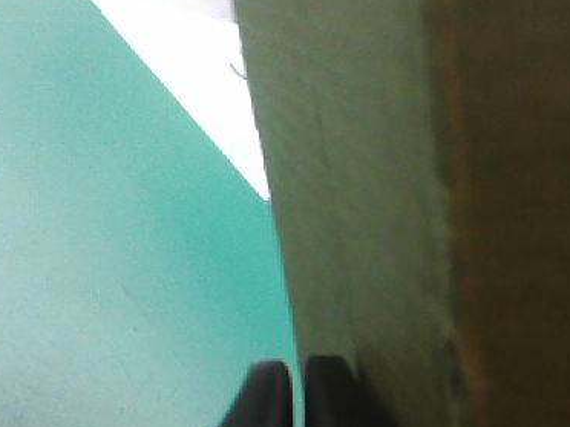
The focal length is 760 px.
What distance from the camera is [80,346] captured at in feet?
1.714

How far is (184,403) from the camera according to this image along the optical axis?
1.839ft

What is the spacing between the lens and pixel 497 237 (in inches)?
2.74

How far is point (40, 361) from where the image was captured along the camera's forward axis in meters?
0.489

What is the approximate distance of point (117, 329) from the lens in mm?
559

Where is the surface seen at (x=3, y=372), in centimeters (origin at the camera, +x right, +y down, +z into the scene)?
(-17.1, 9.7, 46.4)

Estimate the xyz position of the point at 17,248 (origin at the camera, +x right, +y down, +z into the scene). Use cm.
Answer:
(-19.0, 2.5, 54.3)

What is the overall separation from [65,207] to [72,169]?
0.055 m

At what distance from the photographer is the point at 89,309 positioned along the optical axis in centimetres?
55.3

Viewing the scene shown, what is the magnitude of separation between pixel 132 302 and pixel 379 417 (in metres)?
0.516

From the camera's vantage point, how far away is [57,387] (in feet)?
1.591

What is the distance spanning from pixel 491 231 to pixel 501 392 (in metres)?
0.018

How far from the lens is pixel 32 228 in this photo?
570 mm

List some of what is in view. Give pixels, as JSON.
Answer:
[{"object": "board", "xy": [543, 192]}]
